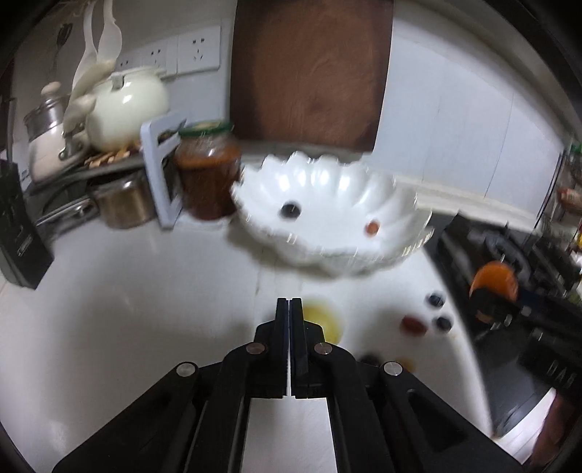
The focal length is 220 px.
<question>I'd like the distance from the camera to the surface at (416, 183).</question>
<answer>43.1 centimeters</answer>
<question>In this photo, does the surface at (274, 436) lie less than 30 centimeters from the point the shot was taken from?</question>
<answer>yes</answer>
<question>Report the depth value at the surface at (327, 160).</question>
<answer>40.1 centimeters</answer>
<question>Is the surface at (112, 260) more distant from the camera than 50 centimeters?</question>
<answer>no</answer>
